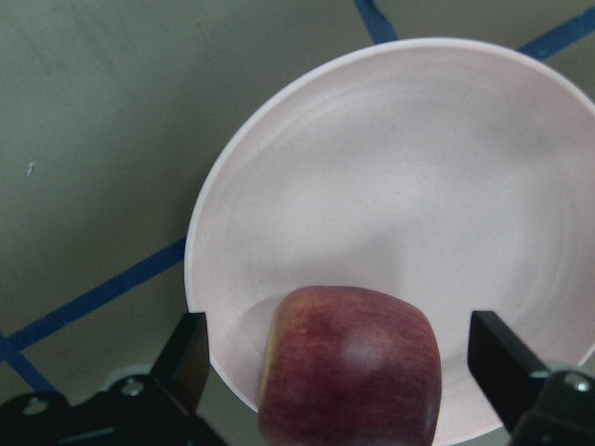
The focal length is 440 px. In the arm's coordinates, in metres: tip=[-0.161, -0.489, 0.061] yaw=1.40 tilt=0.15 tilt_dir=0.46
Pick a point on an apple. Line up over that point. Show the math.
Apple: pixel (351, 376)
Where the gripper would land: (336, 326)
Error right in the picture: about 0.004 m
Error up in the picture: about -0.011 m
Picture right, in the arm's axes = (cos(yaw), sin(yaw)) = (cos(1.40), sin(1.40)) = (0.170, 0.985)
Picture up, in the arm's axes = (-sin(yaw), cos(yaw)) = (-0.985, 0.170)
Move = error right * picture right + error up * picture up = 0.004 * (0.170, 0.985) + (-0.011) * (-0.985, 0.170) = (0.012, 0.002) m
Target = tip + move = (-0.161, -0.489) + (0.012, 0.002) = (-0.149, -0.487) m
Length of the move = sqrt(0.012^2 + 0.002^2) = 0.012 m
Lined up already (within 0.02 m)? 0.012 < 0.02, so yes
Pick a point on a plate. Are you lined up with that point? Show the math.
Plate: pixel (420, 171)
Where the gripper would land: (336, 326)
Error right in the picture: about 0.046 m
Error up in the picture: about 0.045 m
Picture right, in the arm's axes = (cos(yaw), sin(yaw)) = (cos(1.40), sin(1.40)) = (0.170, 0.985)
Picture up, in the arm's axes = (-sin(yaw), cos(yaw)) = (-0.985, 0.170)
Move = error right * picture right + error up * picture up = 0.046 * (0.170, 0.985) + 0.045 * (-0.985, 0.170) = (-0.037, 0.053) m
Target = tip + move = (-0.161, -0.489) + (-0.037, 0.053) = (-0.198, -0.436) m
Length of the move = sqrt((-0.037)^2 + 0.053^2) = 0.065 m
Lined up (within 0.02 m)? 0.065 >= 0.02, so no
